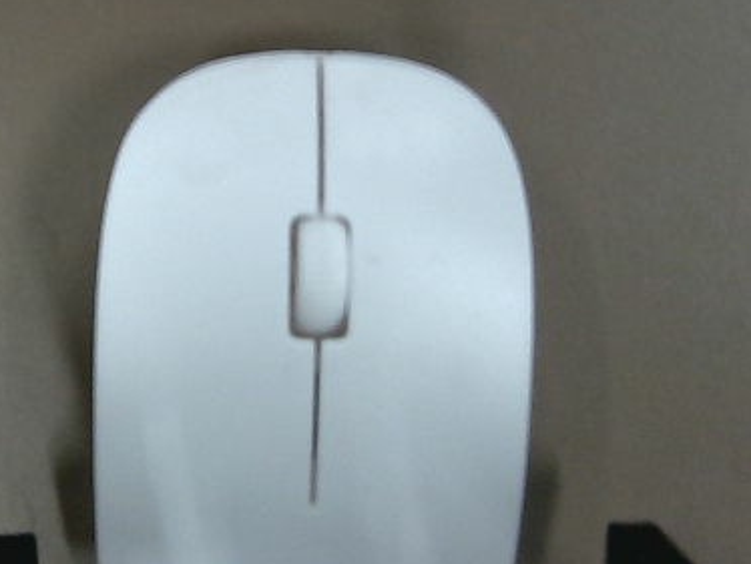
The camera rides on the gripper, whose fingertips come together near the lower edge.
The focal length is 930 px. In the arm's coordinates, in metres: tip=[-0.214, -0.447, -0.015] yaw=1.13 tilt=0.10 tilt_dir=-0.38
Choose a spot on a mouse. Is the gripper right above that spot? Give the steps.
Mouse: at (316, 263)
Where the gripper would land: (315, 548)
Offset right in the picture ≈ -0.002 m
Offset up in the picture ≈ 0.059 m
Picture right, in the arm's axes = (cos(yaw), sin(yaw)) = (cos(1.13), sin(1.13)) = (0.427, 0.904)
Picture up, in the arm's axes = (-sin(yaw), cos(yaw)) = (-0.904, 0.427)
Move = offset right * picture right + offset up * picture up = -0.002 * (0.427, 0.904) + 0.059 * (-0.904, 0.427) = (-0.054, 0.023) m
Goal = tip + move = (-0.214, -0.447) + (-0.054, 0.023) = (-0.268, -0.424) m
Length of the move = sqrt((-0.054)^2 + 0.023^2) = 0.059 m
Lined up (within 0.02 m)? 0.059 >= 0.02, so no
